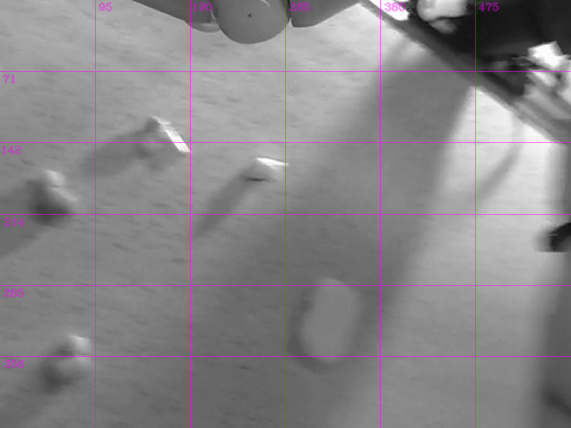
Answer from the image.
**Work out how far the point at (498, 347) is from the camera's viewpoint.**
21.9 inches

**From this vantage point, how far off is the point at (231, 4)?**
3.2 inches

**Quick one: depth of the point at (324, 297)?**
15.2 inches

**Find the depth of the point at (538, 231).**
24.3 inches

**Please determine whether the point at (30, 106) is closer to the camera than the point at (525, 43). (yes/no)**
Yes

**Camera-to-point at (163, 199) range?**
12.8 inches

